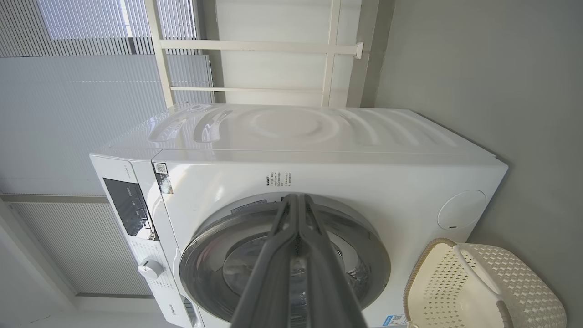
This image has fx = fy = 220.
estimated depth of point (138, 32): 1007 mm
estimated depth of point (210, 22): 976 mm
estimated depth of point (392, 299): 569 mm
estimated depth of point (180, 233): 452 mm
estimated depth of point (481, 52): 460 mm
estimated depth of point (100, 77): 1094 mm
